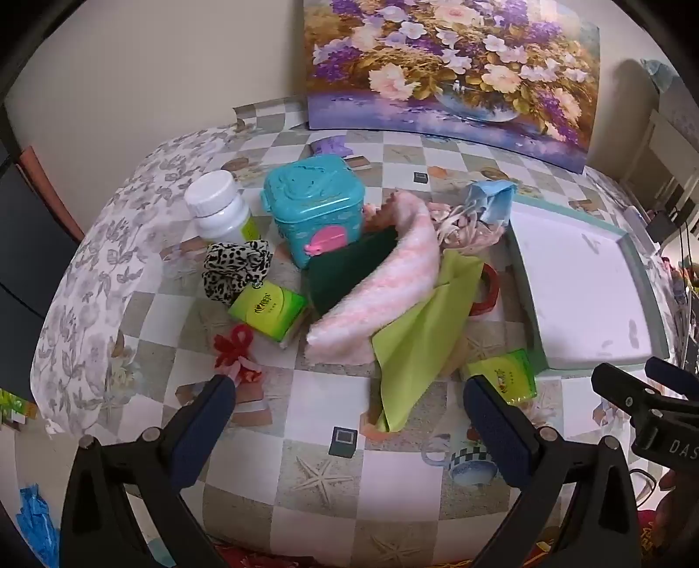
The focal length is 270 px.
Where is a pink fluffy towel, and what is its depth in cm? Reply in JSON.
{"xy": [340, 338], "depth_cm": 17.4}
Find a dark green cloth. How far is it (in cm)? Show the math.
Position in the image: (338, 271)
Edges: (308, 293), (383, 229)
Size in pixels = sqrt((383 - 308)**2 + (293 - 229)**2) = 99 px
Real size ~ 9.3 cm
Distance = focal length * real size / size in pixels = 270 * 9.3 / 99 = 25.4 cm
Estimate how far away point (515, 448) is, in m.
0.061
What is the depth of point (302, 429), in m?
0.200
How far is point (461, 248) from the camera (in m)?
0.259
